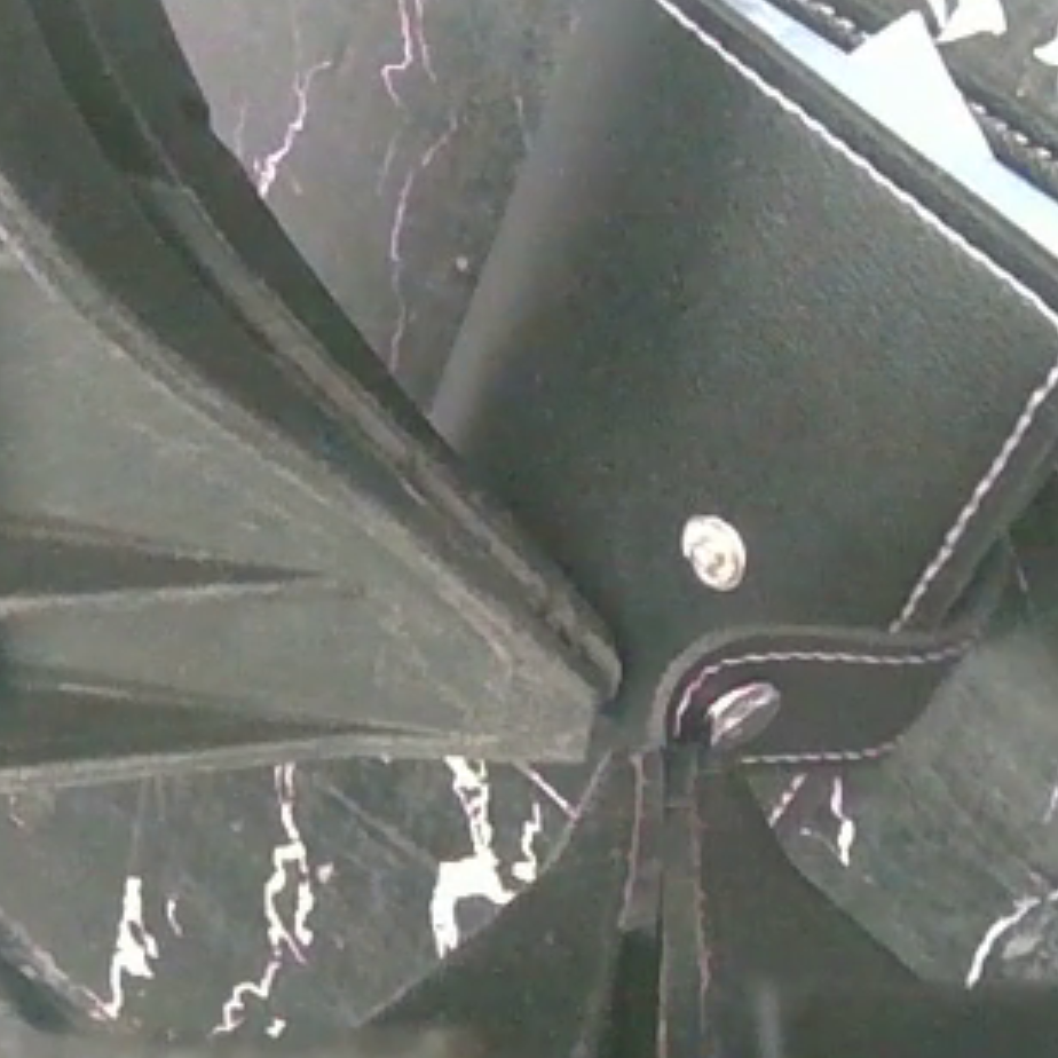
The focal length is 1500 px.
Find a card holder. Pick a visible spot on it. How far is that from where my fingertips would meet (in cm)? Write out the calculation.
Where the fingertips would meet: pixel (670, 773), depth ≈ 14.9 cm
Card holder: pixel (822, 293), depth ≈ 14.7 cm
Ahead = object depth − fingertip depth = 14.7 − 14.9 = -0.2 cm
Right of the fingertips ≈ 1.5 cm
Down from the fingertips ≈ -4.7 cm
Total distance = √(ahead² + right² + down²) = √((-0.2)² + 1.5² + (-4.7)²) = 4.9 cm
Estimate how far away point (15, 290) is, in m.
0.14
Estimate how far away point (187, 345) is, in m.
0.14
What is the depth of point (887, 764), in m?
0.20
